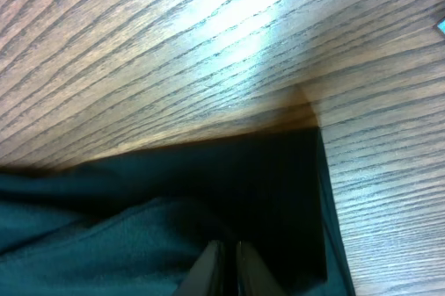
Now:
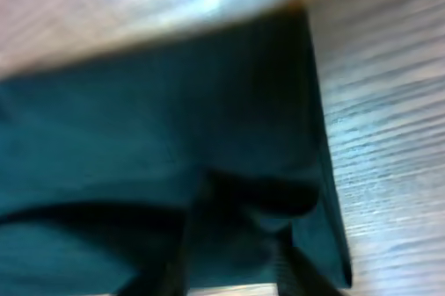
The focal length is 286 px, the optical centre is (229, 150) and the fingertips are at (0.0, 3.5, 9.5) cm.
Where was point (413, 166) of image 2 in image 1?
[395, 225]
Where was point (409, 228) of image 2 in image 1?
[398, 273]
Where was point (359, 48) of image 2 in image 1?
[352, 151]
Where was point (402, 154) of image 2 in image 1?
[386, 216]
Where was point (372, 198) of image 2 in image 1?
[368, 247]
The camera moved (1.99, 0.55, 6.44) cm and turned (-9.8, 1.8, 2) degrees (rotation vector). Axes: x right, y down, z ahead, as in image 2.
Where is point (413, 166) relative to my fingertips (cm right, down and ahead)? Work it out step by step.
Same point in image 1: (395, 225)
Lens distortion: small
With the camera's turn undone = (395, 225) rotated by (9.8, -1.8, -2) degrees = (380, 168)
Shift in x = 380 − 413 = -33 px
Pixels from centre = 380 − 229 = 151 px
Depth = (focal length × move right − pixels from centre × move ahead) / shift = (286 × 1.99 − 151 × 6.44) / (-33) = (569.14 − 972.44) / (-33) = -403.3 / (-33) = 12.2 cm
Right of the camera = (x − centre x) × depth / focal length = (413 − 229) × 12.2 / 286 = 7.8 cm
Down from the camera = (y − centre y) × depth / focal length = (166 − 150) × 12.2 / 286 = 0.7 cm
Offset = (right, down, depth) − fingertips = (7.8, 0.7, 12.2) − (0.0, 3.5, 9.5) = (7.8, -2.8, 2.7) cm
Between the fingers? no
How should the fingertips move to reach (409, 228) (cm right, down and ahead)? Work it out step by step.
Same point in image 1: (398, 273)
Lens distortion: small
With the camera's turn undone = (398, 273) rotated by (9.8, -1.8, -2) degrees = (381, 212)
Shift in x = 381 − 409 = -28 px
Pixels from centre = 381 − 229 = 152 px
Depth = (focal length × move right − pixels from centre × move ahead) / shift = (286 × 1.99 − 152 × 6.44) / (-28) = (569.14 − 978.88) / (-28) = -409.74 / (-28) = 14.6 cm
Right of the camera = (x − centre x) × depth / focal length = (409 − 229) × 14.6 / 286 = 9.2 cm
Down from the camera = (y − centre y) × depth / focal length = (228 − 150) × 14.6 / 286 = 4.0 cm
Offset = (right, down, depth) − fingertips = (9.2, 4.0, 14.6) − (0.0, 3.5, 9.5) = (9.2, 0.5, 5.1) cm
Between the fingers? no
